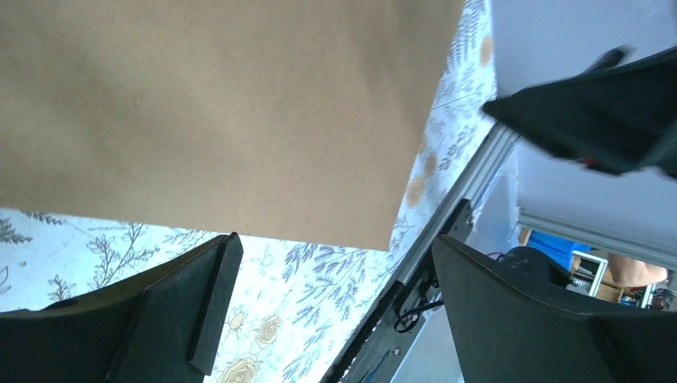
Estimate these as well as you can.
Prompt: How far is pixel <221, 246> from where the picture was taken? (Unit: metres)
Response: 0.128 metres

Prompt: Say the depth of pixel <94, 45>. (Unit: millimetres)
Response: 152 millimetres

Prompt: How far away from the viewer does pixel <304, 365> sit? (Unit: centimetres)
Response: 32.7 centimetres

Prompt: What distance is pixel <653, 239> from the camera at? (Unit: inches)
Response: 24.2 inches

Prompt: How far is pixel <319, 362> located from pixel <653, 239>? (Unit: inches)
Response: 25.7 inches

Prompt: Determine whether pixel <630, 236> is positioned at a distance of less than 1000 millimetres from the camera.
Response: yes

